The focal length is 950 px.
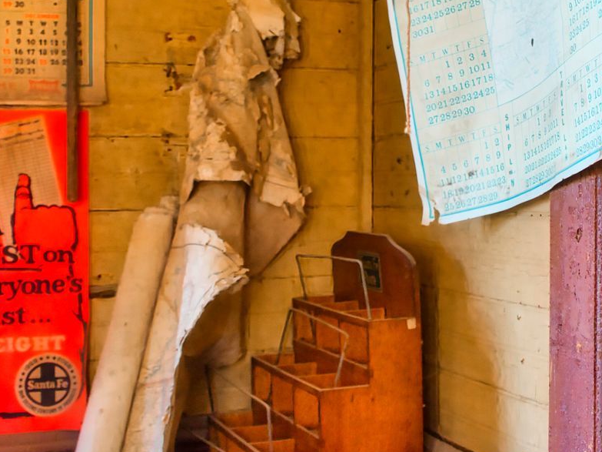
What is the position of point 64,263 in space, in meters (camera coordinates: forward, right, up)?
(2.52, -0.59, -0.09)

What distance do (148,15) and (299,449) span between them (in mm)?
1176

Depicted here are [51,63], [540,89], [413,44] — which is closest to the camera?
[540,89]

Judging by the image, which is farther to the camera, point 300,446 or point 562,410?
point 300,446

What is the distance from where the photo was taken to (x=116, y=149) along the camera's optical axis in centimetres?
254

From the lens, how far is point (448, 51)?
6.44ft

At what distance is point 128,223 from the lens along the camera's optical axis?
8.38ft

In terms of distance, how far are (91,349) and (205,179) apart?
542 millimetres

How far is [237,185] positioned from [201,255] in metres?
0.24

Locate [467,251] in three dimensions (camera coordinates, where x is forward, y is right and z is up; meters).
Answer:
(2.13, 0.37, -0.06)

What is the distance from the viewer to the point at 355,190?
2.68 meters

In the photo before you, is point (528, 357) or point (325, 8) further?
point (325, 8)

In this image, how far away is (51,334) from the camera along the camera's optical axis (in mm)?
2521

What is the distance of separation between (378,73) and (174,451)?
112cm

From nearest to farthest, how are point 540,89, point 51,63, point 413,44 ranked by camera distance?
point 540,89 → point 413,44 → point 51,63

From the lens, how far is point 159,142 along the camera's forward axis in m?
2.57

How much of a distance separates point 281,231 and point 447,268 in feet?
1.76

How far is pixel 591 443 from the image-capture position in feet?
5.28

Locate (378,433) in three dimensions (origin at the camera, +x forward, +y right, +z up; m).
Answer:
(2.18, 0.18, -0.46)

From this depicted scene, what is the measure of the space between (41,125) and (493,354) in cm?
128

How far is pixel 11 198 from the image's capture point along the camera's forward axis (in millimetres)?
2488

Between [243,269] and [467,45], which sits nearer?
[467,45]

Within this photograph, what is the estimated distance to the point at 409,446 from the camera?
220cm
